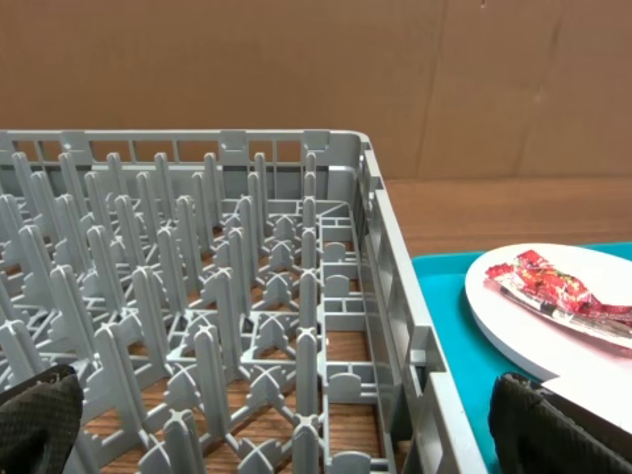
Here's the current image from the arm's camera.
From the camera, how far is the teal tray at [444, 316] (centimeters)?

36.5

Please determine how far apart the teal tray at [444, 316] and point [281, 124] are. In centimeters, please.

33.8

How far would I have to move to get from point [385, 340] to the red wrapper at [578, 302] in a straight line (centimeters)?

18.8

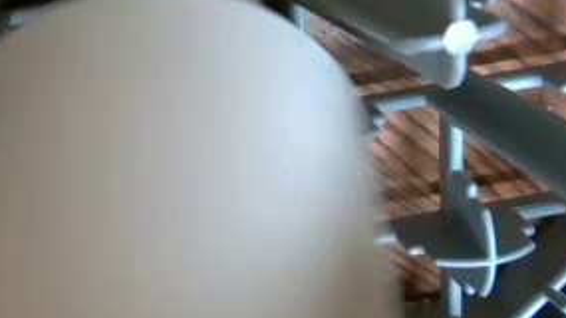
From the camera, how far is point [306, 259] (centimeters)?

8.0

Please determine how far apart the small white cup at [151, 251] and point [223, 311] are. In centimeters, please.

1.0

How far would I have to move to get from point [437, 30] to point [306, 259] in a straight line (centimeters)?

3.0

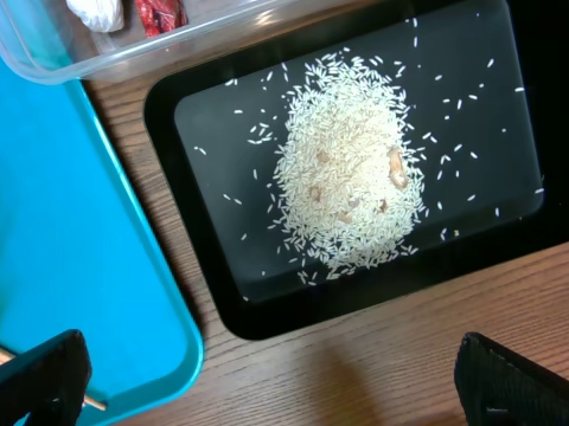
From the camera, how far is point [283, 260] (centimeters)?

29.7

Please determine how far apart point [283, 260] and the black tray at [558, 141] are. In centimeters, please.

21.5

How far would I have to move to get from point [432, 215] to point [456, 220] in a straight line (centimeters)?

2.0

